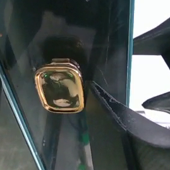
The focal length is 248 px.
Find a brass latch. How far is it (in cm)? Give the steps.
Pixel: (59, 87)
Opposite edges: (36, 88), (83, 84)
Size in pixels = sqrt((83 - 36)^2 + (88 - 84)^2) = 47 px
Actual size ≈ 2.7 cm
Distance from the camera = focal length * actual size / size in pixels = 248 * 2.7 / 47 = 14.2 cm
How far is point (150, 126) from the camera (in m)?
0.080
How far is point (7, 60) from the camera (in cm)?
14.8
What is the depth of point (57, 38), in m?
0.128
